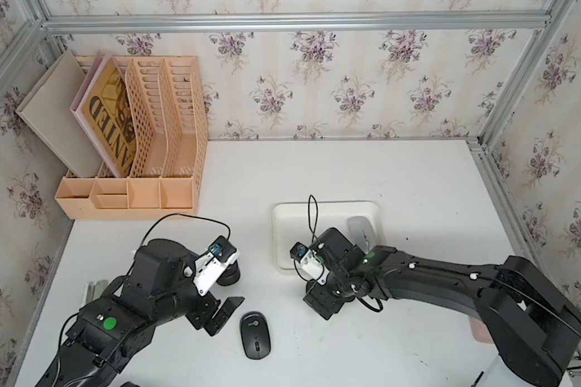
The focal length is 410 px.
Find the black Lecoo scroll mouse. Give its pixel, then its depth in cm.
(255, 327), 85.2 cm
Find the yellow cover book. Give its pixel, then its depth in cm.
(105, 110), 96.6 cm
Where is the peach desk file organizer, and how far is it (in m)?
(128, 135), 1.066 m
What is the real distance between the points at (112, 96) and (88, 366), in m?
0.707
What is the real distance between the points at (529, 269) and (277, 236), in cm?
61.0
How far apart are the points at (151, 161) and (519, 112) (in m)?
1.054
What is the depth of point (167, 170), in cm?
107.7
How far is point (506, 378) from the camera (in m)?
0.543
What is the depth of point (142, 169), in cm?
112.4
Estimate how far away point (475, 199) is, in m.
1.100
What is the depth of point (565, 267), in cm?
95.4
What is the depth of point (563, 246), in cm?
96.0
